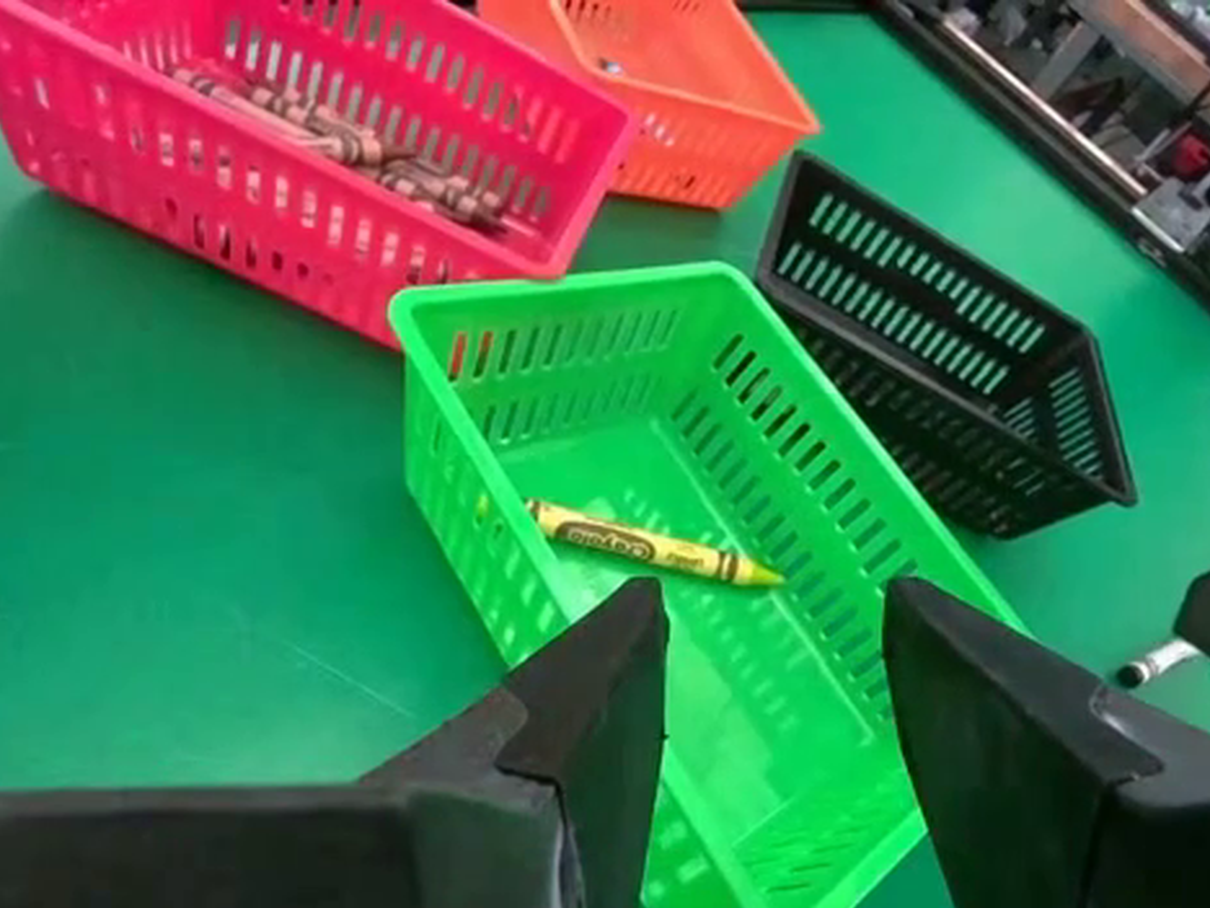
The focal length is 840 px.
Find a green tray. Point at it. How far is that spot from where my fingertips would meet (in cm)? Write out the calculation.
Where the fingertips would meet: at (774, 617), depth ≈ 11.0 cm
Green tray: at (639, 505), depth ≈ 26.5 cm
Ahead = object depth - fingertip depth = 26.5 - 11.0 = 15.5 cm
Right of the fingertips ≈ -2.8 cm
Down from the fingertips ≈ -0.8 cm
Straight-line distance = √(ahead² + right² + down²) = √(15.5² + (-2.8)² + (-0.8)²) = 15.8 cm
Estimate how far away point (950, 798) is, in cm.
8.5
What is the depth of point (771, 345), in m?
0.251
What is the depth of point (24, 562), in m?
0.173
